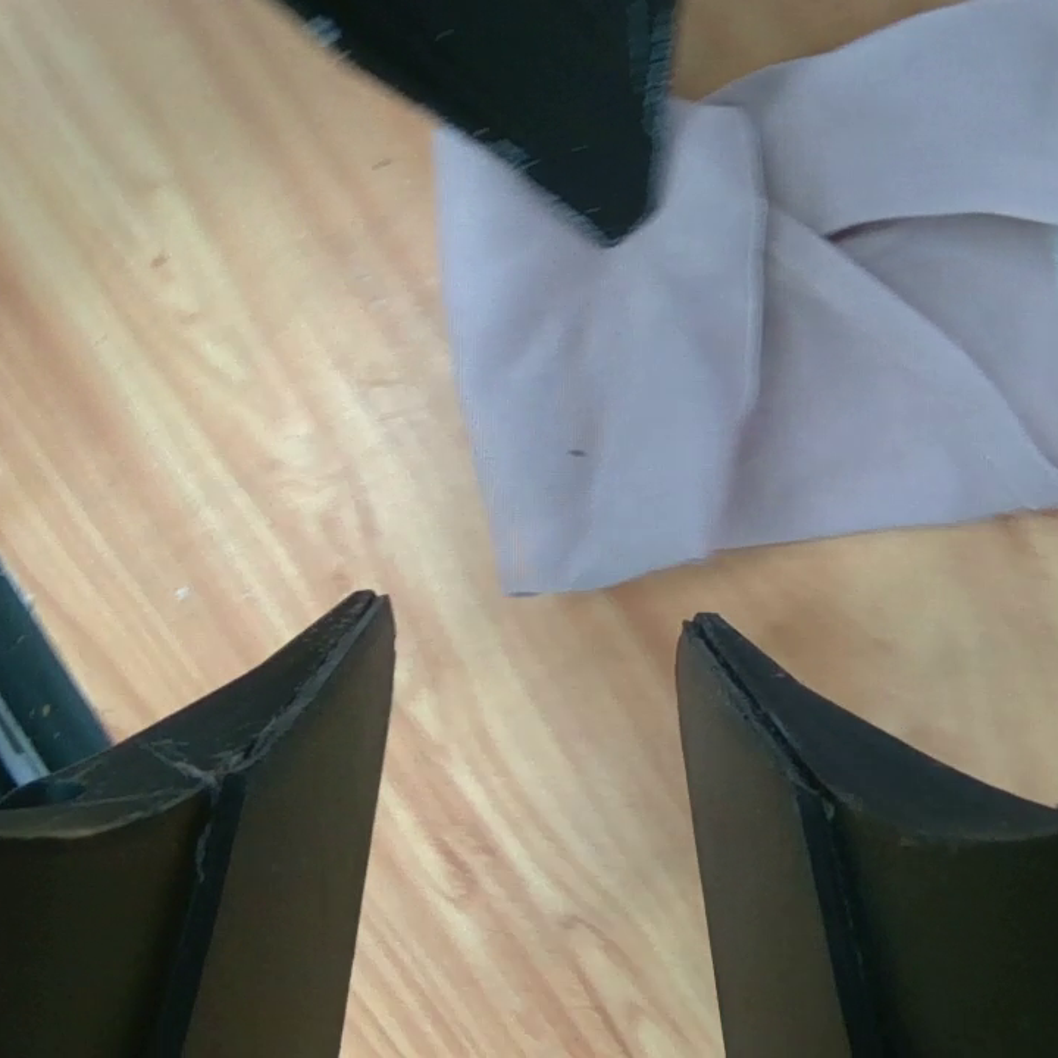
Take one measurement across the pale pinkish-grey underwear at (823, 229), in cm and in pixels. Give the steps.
Actual size ~ 9.3 cm
Opposite edges: (794, 62), (876, 530)
Apparent size = sqrt((876 - 794)**2 + (530 - 62)**2) = 475 px
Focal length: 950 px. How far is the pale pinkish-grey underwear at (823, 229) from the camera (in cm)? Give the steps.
Depth = focal length * actual size / apparent size = 950 * 9.3 / 475 = 18.6 cm
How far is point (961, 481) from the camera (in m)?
0.188
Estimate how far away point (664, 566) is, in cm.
18.5
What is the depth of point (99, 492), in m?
0.231
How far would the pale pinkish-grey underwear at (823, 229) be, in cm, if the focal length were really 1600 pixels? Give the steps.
Depth = focal length * actual size / apparent size = 1600 * 9.3 / 475 = 31.3 cm
